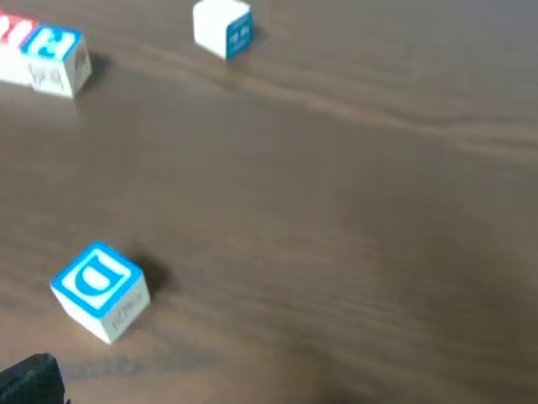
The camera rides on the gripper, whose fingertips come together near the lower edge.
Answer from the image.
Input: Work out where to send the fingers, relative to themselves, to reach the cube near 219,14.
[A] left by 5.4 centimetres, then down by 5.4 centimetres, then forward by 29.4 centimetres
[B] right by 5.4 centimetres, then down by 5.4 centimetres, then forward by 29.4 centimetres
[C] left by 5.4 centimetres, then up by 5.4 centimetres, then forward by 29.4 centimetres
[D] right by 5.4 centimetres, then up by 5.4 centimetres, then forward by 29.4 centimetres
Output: [C]
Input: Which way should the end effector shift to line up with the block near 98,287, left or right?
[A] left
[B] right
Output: [A]
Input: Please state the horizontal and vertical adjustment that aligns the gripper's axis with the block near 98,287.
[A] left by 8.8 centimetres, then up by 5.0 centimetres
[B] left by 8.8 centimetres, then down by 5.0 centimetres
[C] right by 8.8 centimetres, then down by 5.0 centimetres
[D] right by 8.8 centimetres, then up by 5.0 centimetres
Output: [B]
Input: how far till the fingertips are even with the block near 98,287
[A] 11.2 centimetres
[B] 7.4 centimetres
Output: [A]
